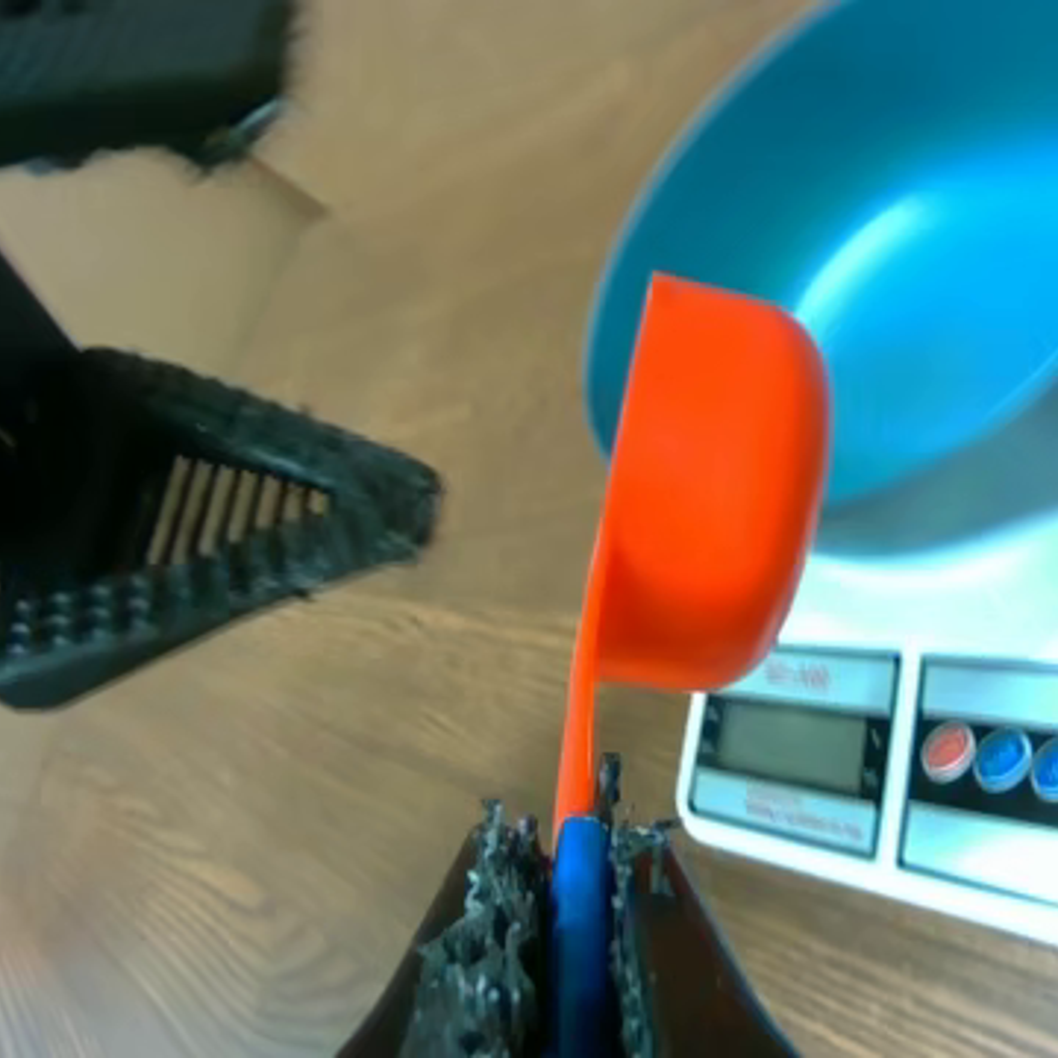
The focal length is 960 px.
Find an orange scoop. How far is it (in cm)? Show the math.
Position in the image: (718, 451)
Opposite edges: (594, 546), (793, 586)
Size in the image = √((793 − 594)² + (586 − 546)²) = 203 px
Real size ≈ 2.7 cm
Depth = focal length × real size ÷ size in the image = 960 × 2.7 ÷ 203 = 12.8 cm
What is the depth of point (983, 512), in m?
0.21
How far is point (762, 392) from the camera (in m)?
0.13
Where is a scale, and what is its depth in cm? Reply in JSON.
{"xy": [968, 753], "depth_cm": 23.9}
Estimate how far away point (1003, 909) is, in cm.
22.3
